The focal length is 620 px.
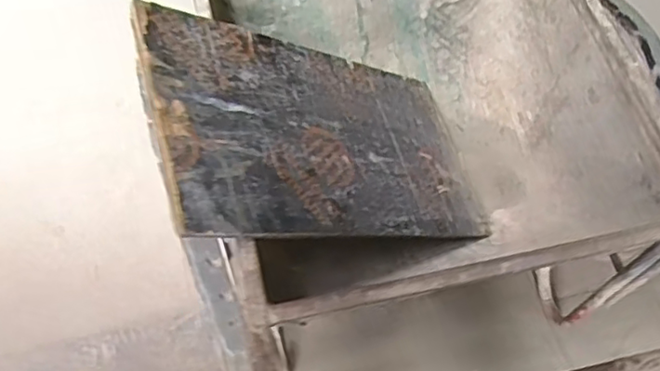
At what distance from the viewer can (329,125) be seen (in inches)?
41.08

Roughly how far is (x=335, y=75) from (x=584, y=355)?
2.764 ft

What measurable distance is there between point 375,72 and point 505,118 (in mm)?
344

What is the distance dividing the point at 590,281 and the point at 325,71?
0.775 meters

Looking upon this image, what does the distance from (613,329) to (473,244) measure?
0.436 m

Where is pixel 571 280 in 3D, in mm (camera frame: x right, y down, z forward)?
(549, 216, 1433)

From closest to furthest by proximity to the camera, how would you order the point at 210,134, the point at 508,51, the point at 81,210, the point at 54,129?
the point at 210,134, the point at 508,51, the point at 81,210, the point at 54,129

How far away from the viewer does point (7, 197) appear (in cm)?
155.8

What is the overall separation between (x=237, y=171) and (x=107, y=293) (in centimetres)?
76.3

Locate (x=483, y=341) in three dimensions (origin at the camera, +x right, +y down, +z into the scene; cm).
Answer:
(35.3, 35.9, 143.7)

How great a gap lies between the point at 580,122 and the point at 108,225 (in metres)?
1.087

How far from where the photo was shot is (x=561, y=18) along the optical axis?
3.729 ft

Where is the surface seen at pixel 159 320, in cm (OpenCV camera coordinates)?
(-39.3, 31.0, 141.2)

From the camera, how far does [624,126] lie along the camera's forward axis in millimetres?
1035

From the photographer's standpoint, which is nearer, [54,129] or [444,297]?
[444,297]

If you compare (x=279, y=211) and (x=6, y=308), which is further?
(x=6, y=308)

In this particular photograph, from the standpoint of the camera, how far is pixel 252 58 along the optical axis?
99.5 centimetres

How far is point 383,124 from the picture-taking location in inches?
46.09

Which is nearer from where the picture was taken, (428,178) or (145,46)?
(145,46)

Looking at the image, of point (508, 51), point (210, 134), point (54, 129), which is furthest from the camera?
point (54, 129)

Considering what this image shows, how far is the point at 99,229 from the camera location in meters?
1.510

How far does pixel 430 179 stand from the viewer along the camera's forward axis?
119.5cm

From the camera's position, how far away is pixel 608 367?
2.612 ft
